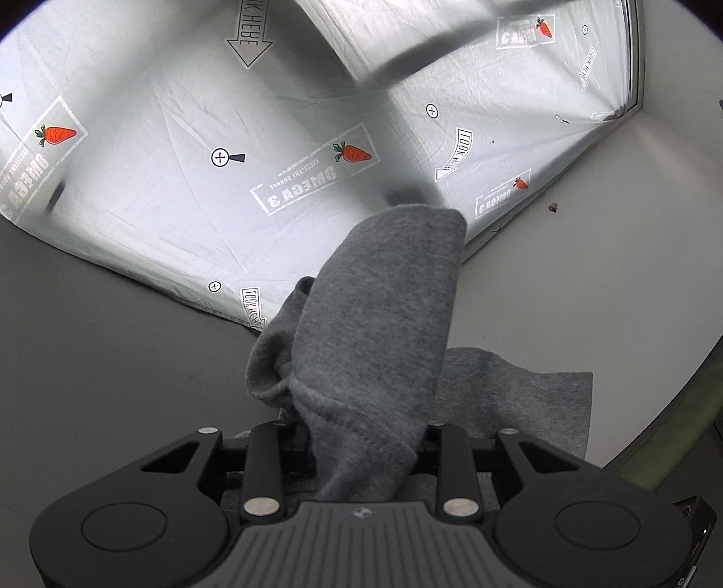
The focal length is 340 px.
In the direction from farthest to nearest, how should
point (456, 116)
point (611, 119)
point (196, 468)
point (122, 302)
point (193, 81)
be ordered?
point (611, 119) > point (456, 116) > point (122, 302) > point (193, 81) > point (196, 468)

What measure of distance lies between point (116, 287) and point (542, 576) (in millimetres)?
627

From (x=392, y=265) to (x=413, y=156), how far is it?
578 millimetres

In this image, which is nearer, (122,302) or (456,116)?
(122,302)

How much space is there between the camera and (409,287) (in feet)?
0.356

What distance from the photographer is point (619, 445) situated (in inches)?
24.56

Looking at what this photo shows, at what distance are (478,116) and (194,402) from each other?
773 mm

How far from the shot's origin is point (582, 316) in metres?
0.759

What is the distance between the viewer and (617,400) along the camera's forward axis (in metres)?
0.658

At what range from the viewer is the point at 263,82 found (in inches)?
14.68

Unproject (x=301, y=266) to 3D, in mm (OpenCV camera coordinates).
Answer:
(-131, -138, 735)

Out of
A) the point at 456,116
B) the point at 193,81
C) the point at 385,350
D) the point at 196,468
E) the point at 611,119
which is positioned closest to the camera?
the point at 196,468

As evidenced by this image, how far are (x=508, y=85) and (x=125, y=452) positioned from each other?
954 millimetres

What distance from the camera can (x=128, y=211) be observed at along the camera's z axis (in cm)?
42.3

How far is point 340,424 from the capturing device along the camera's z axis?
97 millimetres

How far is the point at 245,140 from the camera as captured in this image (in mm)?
424

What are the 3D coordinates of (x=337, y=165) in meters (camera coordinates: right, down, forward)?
(-0.040, -0.278, 0.527)

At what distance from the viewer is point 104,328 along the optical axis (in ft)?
1.294

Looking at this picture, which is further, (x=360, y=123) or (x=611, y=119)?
(x=611, y=119)

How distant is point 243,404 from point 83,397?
322mm

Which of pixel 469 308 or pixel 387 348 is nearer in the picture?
pixel 387 348

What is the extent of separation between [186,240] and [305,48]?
382mm

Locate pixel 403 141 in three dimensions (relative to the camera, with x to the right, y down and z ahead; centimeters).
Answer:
(8.0, -34.6, 55.4)
